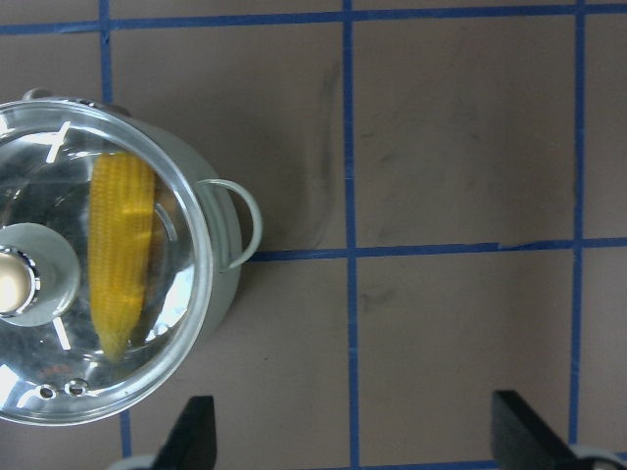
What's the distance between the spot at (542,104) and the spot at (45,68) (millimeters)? 494 millimeters
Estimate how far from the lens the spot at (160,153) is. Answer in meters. 0.32 meters
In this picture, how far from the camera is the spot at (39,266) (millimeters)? 309 millimeters
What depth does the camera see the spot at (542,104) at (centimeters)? 45 centimeters
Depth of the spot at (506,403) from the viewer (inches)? 5 inches
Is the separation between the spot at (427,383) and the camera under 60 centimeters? yes
